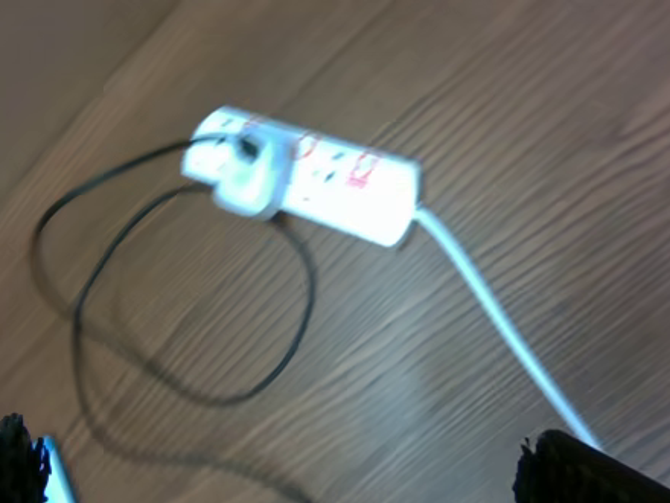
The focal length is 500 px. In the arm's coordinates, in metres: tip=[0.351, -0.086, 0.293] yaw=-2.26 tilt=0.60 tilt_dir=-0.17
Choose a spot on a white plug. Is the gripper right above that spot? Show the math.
White plug: at (248, 191)
Where the gripper would land: (422, 350)
Gap right in the picture ≈ -0.124 m
Gap up in the picture ≈ 0.121 m
Picture right, in the arm's axes = (cos(yaw), sin(yaw)) = (cos(-2.26), sin(-2.26)) = (-0.636, -0.772)
Picture up, in the arm's axes = (-sin(yaw), cos(yaw)) = (0.772, -0.636)
Move = gap right * picture right + gap up * picture up = -0.124 * (-0.636, -0.772) + 0.121 * (0.772, -0.636) = (0.172, 0.019) m
Target = tip + move = (0.351, -0.086) + (0.172, 0.019) = (0.523, -0.067) m
Length of the move = sqrt(0.172^2 + 0.019^2) = 0.173 m
Lined up (within 0.02 m)? 0.173 >= 0.02, so no
